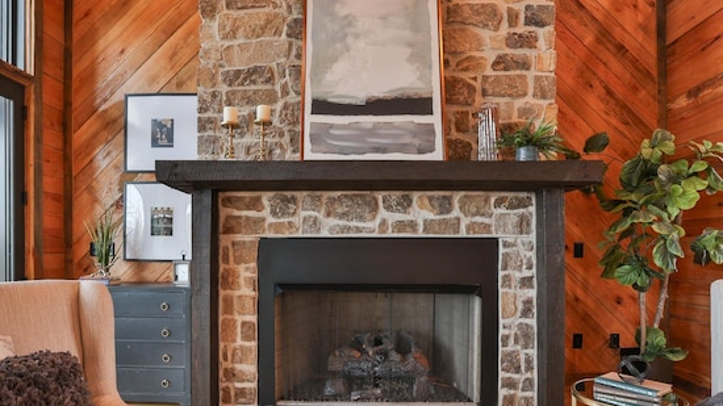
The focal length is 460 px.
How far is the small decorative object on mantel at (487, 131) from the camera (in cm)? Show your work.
Endpoints: (487, 102), (487, 161)
Actual size ≈ 33.0 cm
Apparent size = 161 - 102 = 59 px
Distance from the camera = focal length · actual size / apparent size = 460 · 33.0 / 59 = 257.3 cm
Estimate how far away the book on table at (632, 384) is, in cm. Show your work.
Endpoints: (595, 376), (669, 393)
Actual size ≈ 25.2 cm
Apparent size = √((669 - 595)² + (393 - 376)²) = 76 px
Distance from the camera = focal length · actual size / apparent size = 460 · 25.2 / 76 = 152.5 cm
